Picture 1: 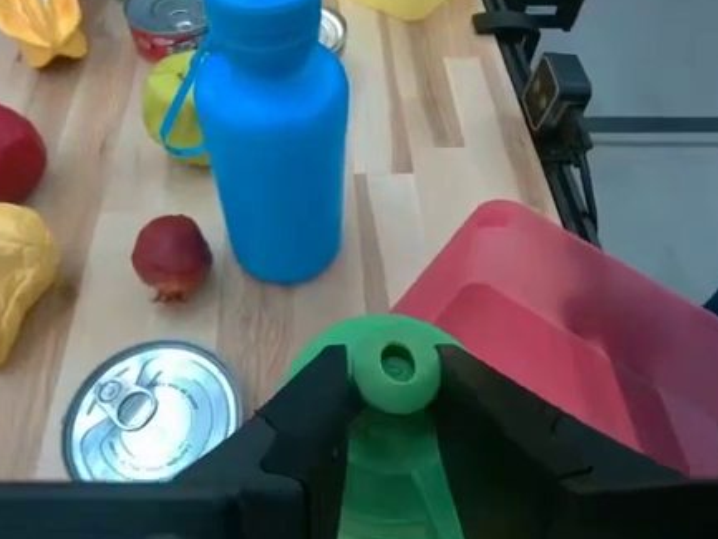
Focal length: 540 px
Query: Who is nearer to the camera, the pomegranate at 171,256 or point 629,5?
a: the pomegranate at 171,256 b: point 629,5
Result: a
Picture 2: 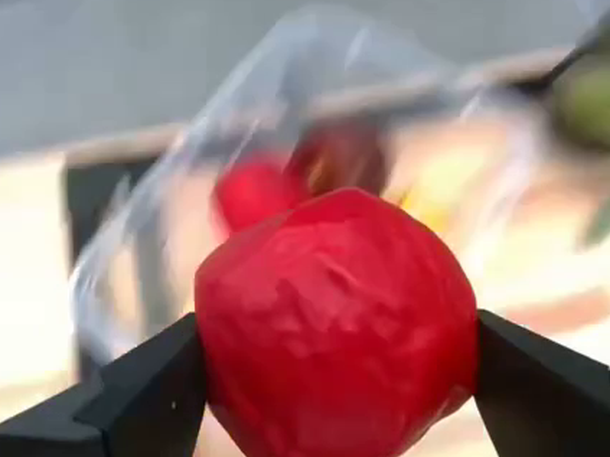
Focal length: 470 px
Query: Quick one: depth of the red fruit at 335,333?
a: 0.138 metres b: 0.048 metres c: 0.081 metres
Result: c
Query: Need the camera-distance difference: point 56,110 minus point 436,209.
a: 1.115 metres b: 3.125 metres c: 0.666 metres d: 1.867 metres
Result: a
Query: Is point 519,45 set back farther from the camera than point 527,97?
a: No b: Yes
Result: b
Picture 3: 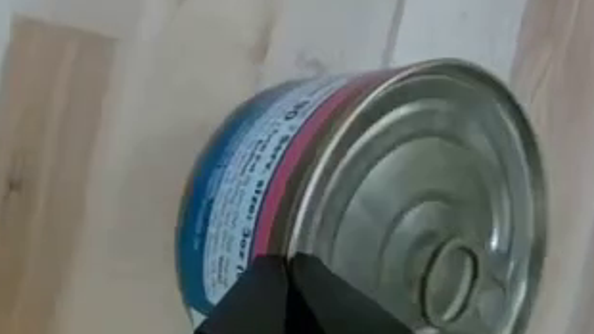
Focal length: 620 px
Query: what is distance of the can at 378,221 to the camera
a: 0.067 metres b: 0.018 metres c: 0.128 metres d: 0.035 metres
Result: c
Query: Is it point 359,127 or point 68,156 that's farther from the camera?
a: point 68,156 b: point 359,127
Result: a
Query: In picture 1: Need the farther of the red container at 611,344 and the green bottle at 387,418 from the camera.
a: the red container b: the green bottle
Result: a
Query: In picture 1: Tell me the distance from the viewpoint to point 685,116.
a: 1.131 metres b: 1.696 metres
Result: b
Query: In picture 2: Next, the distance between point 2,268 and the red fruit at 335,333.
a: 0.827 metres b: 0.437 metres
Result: b
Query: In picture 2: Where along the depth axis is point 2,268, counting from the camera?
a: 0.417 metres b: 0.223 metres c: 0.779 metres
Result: a
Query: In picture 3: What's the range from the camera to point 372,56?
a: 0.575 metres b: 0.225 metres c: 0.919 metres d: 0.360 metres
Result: b
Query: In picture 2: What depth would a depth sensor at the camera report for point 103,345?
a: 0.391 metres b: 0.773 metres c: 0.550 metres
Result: a
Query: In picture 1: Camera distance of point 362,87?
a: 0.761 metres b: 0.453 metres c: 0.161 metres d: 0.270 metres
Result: b
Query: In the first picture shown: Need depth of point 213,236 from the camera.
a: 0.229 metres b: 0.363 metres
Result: b
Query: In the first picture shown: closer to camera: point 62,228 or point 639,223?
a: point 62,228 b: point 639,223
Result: a
